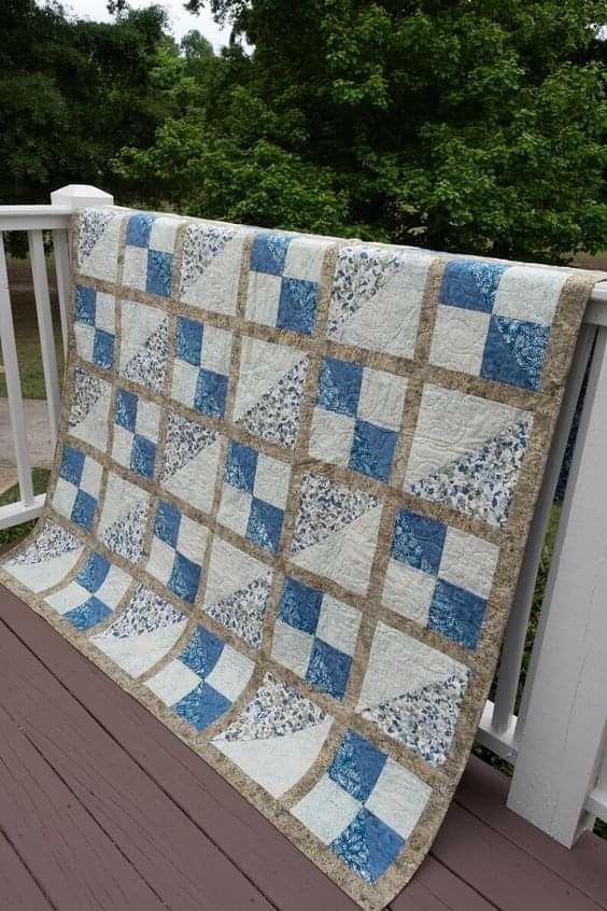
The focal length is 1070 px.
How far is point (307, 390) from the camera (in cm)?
208.9
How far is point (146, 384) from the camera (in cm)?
253.2
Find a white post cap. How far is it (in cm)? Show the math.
Location: (81, 196)
Opposite edges: (51, 195), (113, 197)
Apparent size = sqrt((113 - 51)^2 + (197 - 195)^2) = 62 px
True size ≈ 15.9 cm
Distance from the camera = focal length * true size / apparent size = 1070 * 15.9 / 62 = 274.4 cm
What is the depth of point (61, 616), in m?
2.57
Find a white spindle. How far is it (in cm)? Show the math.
Location: (536, 545)
Opposite edges: (494, 732), (588, 325)
Apparent size = sqrt((588 - 494)^2 + (732 - 325)^2) = 418 px
True size ≈ 74.1 cm
Distance from the camera = focal length * true size / apparent size = 1070 * 74.1 / 418 = 189.7 cm
